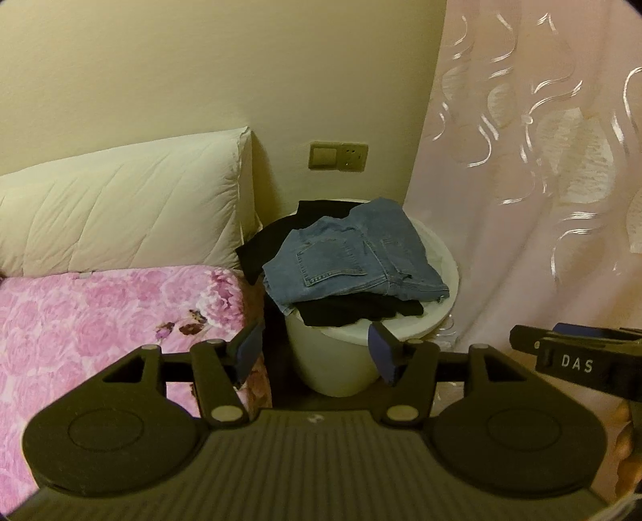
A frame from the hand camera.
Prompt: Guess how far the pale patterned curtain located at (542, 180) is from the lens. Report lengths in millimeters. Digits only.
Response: 443

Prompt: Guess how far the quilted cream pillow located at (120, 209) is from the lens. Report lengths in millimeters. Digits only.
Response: 598

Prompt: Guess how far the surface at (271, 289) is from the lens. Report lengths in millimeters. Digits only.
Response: 584

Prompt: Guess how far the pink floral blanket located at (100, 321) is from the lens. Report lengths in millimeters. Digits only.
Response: 566

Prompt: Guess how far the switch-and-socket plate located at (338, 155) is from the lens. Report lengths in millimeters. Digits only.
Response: 861

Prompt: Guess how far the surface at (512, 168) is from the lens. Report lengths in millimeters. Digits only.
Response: 510

